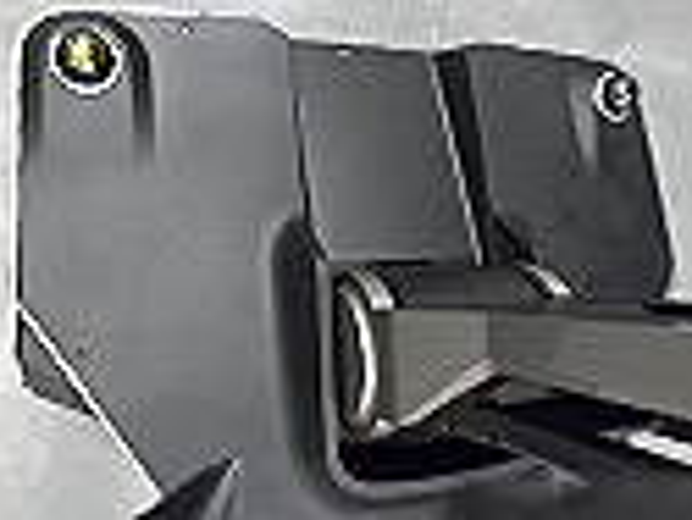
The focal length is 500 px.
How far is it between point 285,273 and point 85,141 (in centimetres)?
19.2

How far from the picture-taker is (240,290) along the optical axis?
1.321ft

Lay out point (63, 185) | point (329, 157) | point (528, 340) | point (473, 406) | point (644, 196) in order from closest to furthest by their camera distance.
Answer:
point (528, 340) → point (473, 406) → point (63, 185) → point (329, 157) → point (644, 196)

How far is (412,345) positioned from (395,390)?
35 mm

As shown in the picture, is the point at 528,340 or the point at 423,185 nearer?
the point at 528,340

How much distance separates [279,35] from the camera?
1.517ft

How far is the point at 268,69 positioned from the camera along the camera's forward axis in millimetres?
454

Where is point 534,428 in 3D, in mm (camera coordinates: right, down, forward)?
(95, 86, 264)

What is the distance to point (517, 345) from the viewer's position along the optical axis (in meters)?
0.268

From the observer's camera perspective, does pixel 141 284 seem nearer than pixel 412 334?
No

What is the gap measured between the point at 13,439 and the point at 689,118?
51.16 inches

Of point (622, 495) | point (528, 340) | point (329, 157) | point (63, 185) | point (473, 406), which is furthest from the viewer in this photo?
point (329, 157)

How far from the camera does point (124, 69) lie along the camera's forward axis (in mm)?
403

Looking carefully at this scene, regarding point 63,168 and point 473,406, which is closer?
point 473,406

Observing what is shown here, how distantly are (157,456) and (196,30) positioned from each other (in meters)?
0.357

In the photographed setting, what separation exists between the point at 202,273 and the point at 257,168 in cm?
10.4

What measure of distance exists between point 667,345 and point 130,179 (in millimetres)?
369

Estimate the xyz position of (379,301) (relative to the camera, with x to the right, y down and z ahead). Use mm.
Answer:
(23, 30, 360)

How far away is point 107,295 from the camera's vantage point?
1.227ft

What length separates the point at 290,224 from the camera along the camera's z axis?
427mm

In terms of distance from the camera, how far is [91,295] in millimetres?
371

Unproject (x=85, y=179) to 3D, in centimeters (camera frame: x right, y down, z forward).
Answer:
(-20.6, -6.4, 38.4)

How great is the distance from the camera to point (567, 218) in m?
0.548
